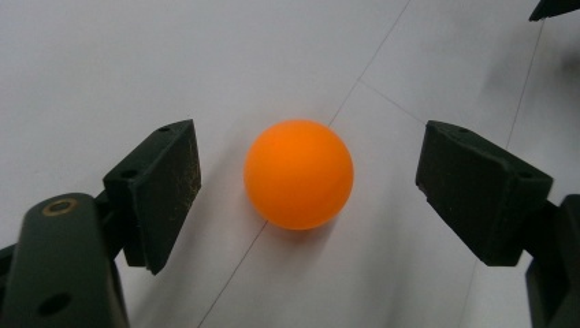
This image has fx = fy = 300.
[INFO] true width of the orange ball located at (298, 171) (metres): 0.036
